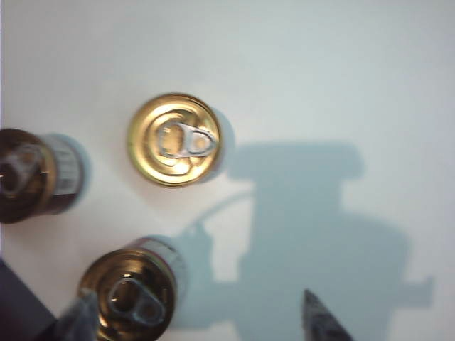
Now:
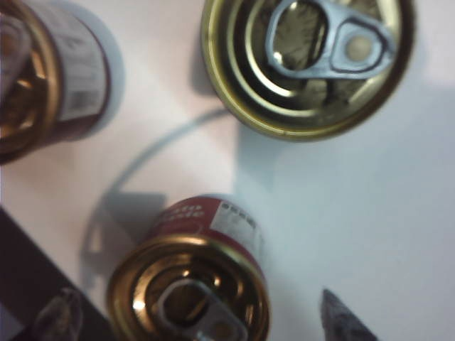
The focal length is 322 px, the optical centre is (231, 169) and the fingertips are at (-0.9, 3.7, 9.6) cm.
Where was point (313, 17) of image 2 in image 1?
[178, 131]
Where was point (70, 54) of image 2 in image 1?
[61, 159]
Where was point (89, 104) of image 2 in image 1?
[70, 186]
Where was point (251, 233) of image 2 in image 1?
[170, 254]
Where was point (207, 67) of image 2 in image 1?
[132, 157]
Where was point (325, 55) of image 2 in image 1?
[185, 146]
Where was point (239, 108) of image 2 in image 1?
[149, 174]
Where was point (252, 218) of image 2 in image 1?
[173, 248]
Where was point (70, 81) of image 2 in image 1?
[61, 173]
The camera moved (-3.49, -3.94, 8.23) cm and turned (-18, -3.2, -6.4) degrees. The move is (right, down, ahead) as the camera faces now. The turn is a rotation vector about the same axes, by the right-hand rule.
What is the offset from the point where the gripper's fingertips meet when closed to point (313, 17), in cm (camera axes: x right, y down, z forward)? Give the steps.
Match in image 1: (178, 131)
Lens distortion: small
Without the rotation = (178, 131) rotated by (18, 3.2, 6.4) degrees = (203, 16)
Disparity in x = 203 − 313 = -110 px
Pixels from centre = 203 − 231 = -28 px
Depth = (focal length × move right − pixels from centre × move ahead) ÷ disparity = (322 × (-3.49) − (-28) × 8.23) ÷ (-110) = (-1123.78 − (-230.44)) ÷ (-110) = -893.34 ÷ (-110) = 8.1 cm
Right of the camera = (x − centre x) × depth ÷ focal length = (313 − 231) × 8.1 ÷ 322 = 2.1 cm
Down from the camera = (y − centre y) × depth ÷ focal length = (17 − 169) × 8.1 ÷ 322 = -3.8 cm
Offset = (right, down, depth) − fingertips = (2.1, -3.8, 8.1) − (-0.9, 3.7, 9.6) = (3.0, -7.5, -1.5) cm
Between the fingers? no
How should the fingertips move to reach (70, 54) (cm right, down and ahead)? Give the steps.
Match in image 1: (61, 159)
Lens distortion: small
Without the rotation = (61, 159) rotated by (18, 3.2, 6.4) degrees = (80, 36)
Disparity in y = 36 − 54 = -18 px
Pixels from centre = 36 − 169 = -133 px
Depth = (focal length × move down − pixels from centre × move ahead) ÷ disparity = (322 × (-3.94) − (-133) × 8.23) ÷ (-18) = (-1268.68 − (-1094.59)) ÷ (-18) = -174.09 ÷ (-18) = 9.7 cm
Right of the camera = (x − centre x) × depth ÷ focal length = (70 − 231) × 9.7 ÷ 322 = -4.8 cm
Down from the camera = (y − centre y) × depth ÷ focal length = (54 − 169) × 9.7 ÷ 322 = -3.5 cm
Offset = (right, down, depth) − fingertips = (-4.8, -3.5, 9.7) − (-0.9, 3.7, 9.6) = (-3.9, -7.2, 0.1) cm
Between the fingers? no
